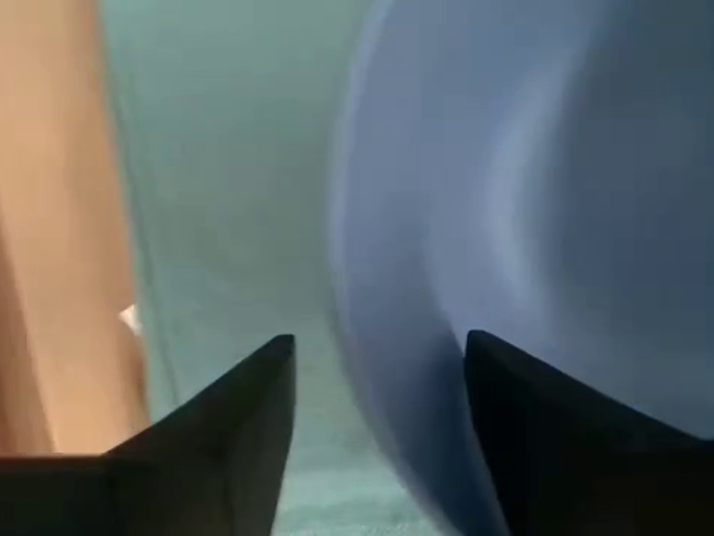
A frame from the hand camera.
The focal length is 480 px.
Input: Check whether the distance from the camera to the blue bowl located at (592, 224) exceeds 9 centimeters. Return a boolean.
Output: true
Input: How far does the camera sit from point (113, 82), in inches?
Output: 5.5 inches
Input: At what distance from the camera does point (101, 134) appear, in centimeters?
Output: 15.0 centimeters
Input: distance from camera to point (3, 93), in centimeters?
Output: 15.3 centimeters
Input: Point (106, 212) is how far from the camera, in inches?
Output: 6.0 inches
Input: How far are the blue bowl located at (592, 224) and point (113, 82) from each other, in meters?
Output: 0.141 meters
